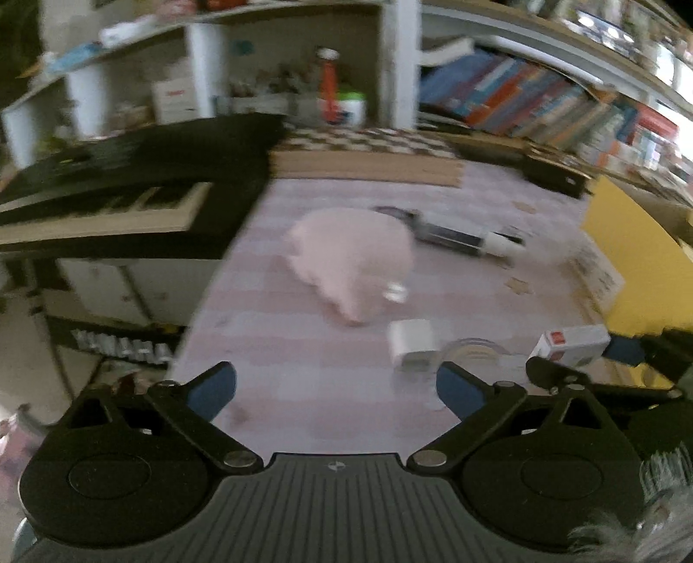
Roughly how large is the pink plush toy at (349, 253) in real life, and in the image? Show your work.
Real size ≈ 8.6 cm
Endpoints: (349, 208), (349, 321)
Size in the image = 321 − 208 = 113 px
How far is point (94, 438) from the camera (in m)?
0.054
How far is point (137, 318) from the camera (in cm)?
99.7
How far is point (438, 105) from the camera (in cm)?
55.5
